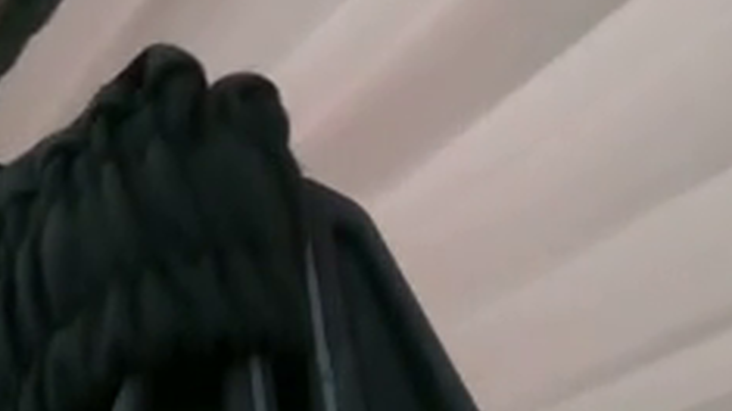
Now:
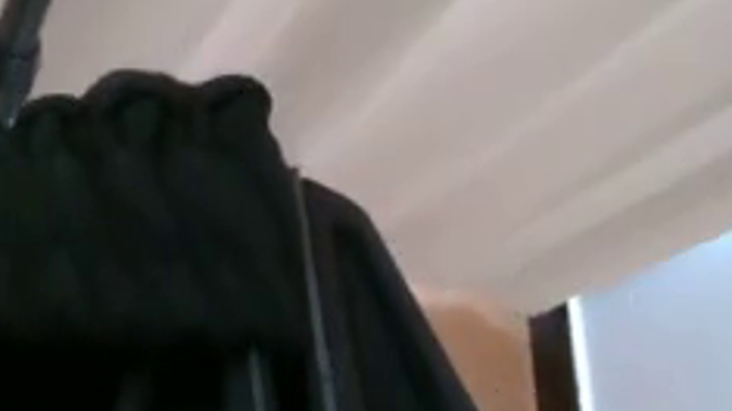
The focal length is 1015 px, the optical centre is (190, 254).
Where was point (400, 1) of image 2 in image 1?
[426, 130]
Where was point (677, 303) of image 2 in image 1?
out of view
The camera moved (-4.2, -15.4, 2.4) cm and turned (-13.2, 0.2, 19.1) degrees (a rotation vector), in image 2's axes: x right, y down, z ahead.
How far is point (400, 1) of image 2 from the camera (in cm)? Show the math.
Match in image 1: (426, 130)
Lens distortion: small
Without the rotation = (426, 130) rotated by (13.2, -0.2, -19.1) degrees = (340, -191)
Shift in y = -191 - 1 = -192 px
Pixels from centre = -191 - 254 = -445 px
Depth = (focal length * move down - pixels from centre * move ahead) / shift = (1015 * (-15.4) - (-445) * 2.4) / (-192) = (-15631 - (-1068)) / (-192) = -14563 / (-192) = 75.8 cm
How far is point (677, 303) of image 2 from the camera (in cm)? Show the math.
Match in image 1: out of view, so can't triangulate
Estimated depth: about 125.2 cm
